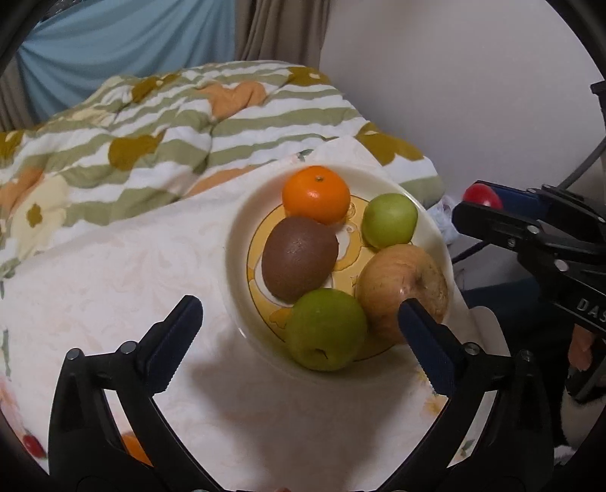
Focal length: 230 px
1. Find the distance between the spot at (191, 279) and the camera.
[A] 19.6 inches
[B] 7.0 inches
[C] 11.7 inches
B
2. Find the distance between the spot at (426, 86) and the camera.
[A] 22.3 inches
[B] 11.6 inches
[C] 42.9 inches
A
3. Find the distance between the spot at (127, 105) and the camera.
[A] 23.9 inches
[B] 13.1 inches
A
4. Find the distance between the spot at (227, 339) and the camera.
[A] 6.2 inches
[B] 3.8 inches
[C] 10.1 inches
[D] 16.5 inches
A
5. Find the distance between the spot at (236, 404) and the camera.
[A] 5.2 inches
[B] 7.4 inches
A
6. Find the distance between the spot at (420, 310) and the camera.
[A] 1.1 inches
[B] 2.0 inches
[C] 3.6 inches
C
